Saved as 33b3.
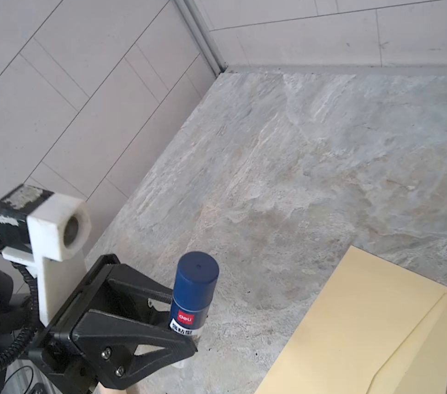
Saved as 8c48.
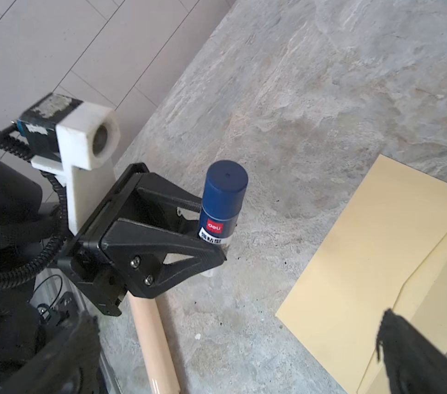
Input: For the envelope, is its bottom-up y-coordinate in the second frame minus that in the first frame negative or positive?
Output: positive
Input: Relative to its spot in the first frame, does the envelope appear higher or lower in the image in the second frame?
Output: higher
